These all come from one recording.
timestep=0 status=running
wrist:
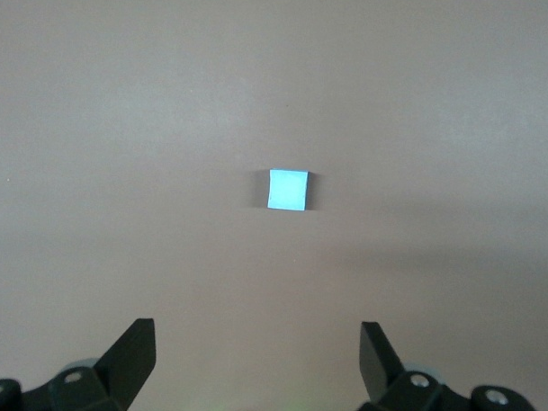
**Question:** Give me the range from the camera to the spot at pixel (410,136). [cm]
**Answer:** Roughly 58.6 cm.

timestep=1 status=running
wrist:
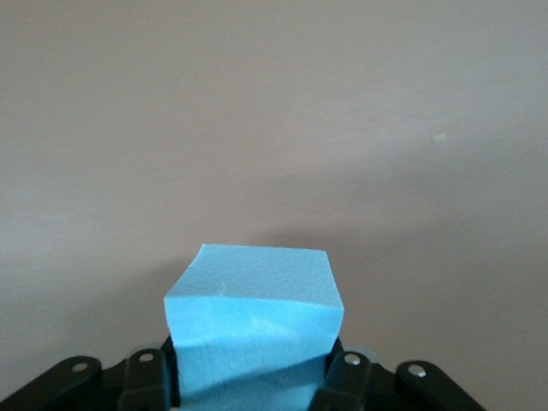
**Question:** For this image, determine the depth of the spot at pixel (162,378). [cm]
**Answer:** Roughly 10.5 cm.

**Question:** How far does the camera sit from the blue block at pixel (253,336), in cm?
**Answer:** Roughly 11.2 cm.

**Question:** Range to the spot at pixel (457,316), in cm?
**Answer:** Roughly 25.1 cm.

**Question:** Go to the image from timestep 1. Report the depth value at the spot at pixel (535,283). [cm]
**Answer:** Roughly 26.1 cm.

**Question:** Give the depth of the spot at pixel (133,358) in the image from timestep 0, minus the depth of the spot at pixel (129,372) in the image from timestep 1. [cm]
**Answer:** 2.2 cm.

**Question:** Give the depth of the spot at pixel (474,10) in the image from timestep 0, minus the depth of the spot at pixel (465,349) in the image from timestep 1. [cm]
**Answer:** 30.2 cm.

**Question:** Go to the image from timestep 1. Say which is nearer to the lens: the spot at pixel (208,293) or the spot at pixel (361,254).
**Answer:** The spot at pixel (208,293).

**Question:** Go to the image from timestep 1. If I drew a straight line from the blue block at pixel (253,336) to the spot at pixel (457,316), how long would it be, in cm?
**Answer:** Roughly 20.2 cm.

